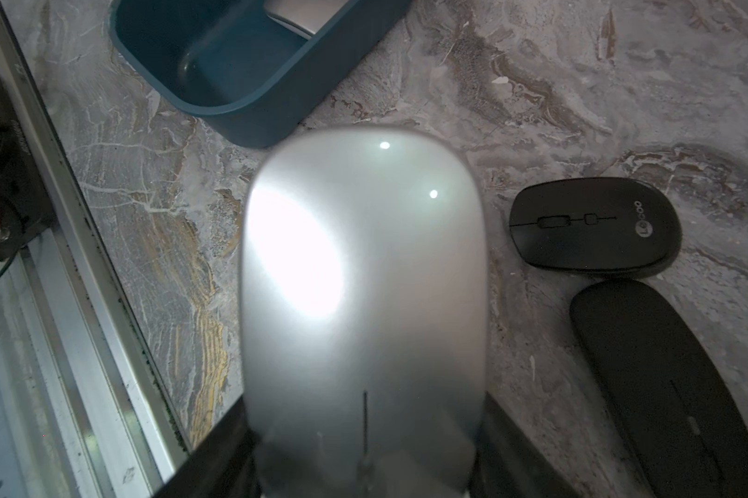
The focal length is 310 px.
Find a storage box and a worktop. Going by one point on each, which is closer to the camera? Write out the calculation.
Storage box: pixel (228, 113), depth ≈ 19.7 cm
Worktop: pixel (566, 66), depth ≈ 25.1 cm
Compare the depths: 19.7 < 25.1
Closer to the camera: storage box
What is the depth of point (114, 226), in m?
0.256
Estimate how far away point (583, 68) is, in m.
0.249
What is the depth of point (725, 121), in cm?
22.4
